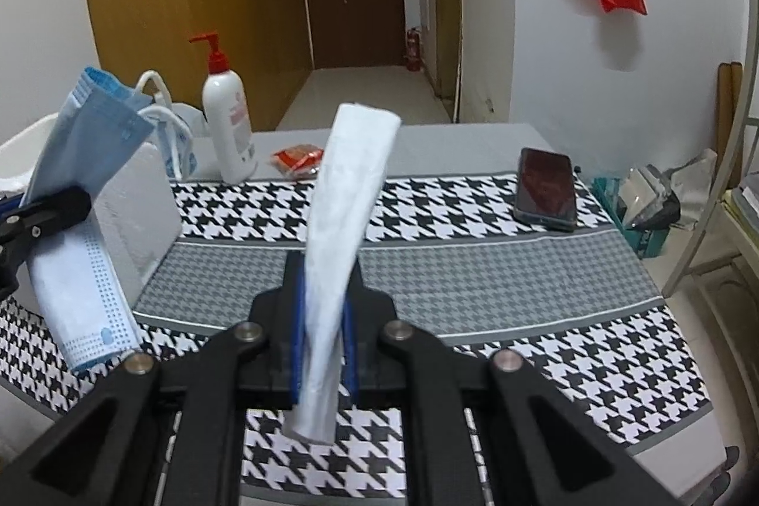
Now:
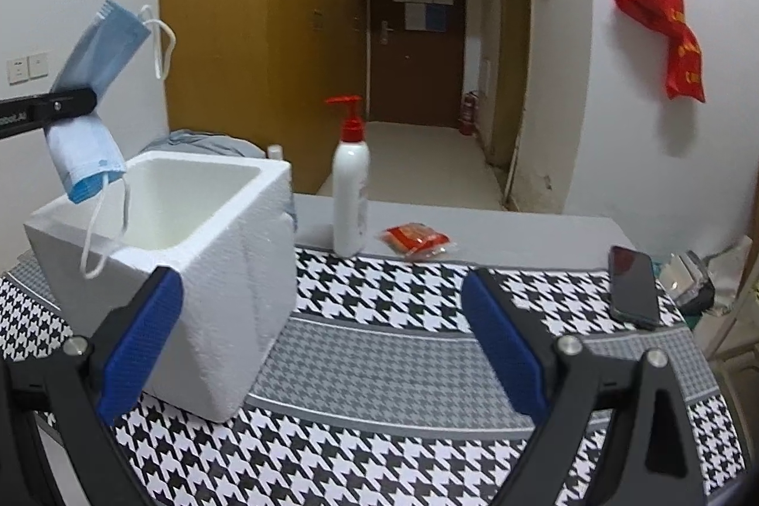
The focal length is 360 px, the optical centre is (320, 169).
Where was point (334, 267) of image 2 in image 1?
[222, 194]
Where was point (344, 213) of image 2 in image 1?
[221, 141]
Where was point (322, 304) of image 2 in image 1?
[205, 227]
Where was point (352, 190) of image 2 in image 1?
[223, 117]
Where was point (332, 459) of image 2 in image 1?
hidden
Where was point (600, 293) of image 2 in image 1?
[504, 195]
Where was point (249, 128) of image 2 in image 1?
[184, 91]
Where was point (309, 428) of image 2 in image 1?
[177, 337]
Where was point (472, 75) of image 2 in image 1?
[413, 11]
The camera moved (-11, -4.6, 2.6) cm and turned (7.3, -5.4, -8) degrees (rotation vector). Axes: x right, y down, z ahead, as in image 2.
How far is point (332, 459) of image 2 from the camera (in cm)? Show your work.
Match in image 1: hidden, so can't triangulate
Depth by eye ≈ 20.2 cm
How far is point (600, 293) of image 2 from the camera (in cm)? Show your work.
Match in image 1: (504, 195)
Lens distortion: too large to triangulate
Depth by eye ≈ 33.0 cm
